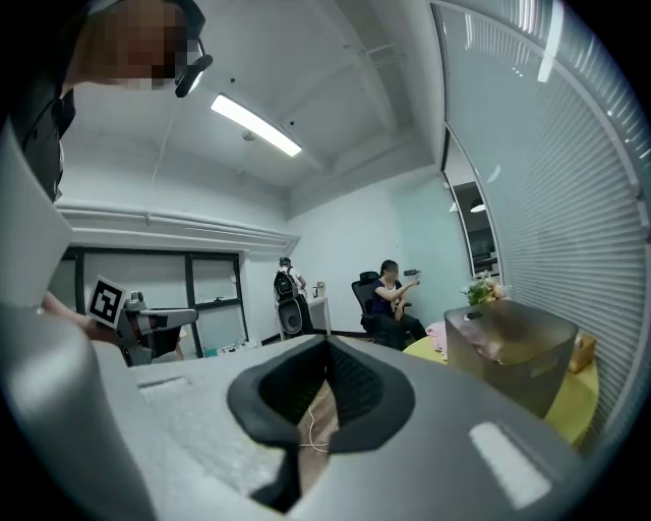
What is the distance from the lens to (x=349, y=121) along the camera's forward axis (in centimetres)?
213.0

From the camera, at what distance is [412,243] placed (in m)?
2.14

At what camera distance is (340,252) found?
9.463ft

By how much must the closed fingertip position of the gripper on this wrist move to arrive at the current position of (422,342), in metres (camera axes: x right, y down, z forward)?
(0.554, 0.415, 0.617)

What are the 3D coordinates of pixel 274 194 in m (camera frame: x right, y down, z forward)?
(-1.255, -1.573, 3.453)

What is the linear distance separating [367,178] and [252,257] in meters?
2.69

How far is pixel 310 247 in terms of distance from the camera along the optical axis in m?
3.30

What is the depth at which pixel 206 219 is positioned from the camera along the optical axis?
174.2 cm

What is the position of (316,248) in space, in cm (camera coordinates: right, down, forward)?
(-19.2, -23.1, 320.7)

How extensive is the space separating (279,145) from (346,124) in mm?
1382

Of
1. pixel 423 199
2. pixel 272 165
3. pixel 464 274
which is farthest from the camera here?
pixel 272 165

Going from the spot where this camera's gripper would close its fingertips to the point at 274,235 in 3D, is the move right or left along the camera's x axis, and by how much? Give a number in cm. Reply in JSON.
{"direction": "left", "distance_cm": 100.4}

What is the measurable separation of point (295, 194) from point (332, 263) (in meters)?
2.00

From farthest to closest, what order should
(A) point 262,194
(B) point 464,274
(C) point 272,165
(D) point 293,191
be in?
(D) point 293,191 → (A) point 262,194 → (C) point 272,165 → (B) point 464,274

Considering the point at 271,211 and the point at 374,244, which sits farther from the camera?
the point at 271,211

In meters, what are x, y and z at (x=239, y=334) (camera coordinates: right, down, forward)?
(-1.730, 1.493, 2.663)

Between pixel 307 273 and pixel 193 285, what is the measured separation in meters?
2.23

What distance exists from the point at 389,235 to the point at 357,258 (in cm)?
67.6

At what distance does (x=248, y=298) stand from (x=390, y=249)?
8.860ft

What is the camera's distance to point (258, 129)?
55.58 inches

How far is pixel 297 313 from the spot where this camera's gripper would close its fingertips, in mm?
2246

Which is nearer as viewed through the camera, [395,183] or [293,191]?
[395,183]

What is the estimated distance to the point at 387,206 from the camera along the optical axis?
2363 mm

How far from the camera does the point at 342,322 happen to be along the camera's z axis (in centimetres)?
284.5

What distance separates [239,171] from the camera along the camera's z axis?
2.57m

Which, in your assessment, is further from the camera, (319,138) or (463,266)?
(319,138)

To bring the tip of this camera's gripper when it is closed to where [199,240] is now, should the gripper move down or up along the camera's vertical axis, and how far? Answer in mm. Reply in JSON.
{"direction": "up", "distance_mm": 348}
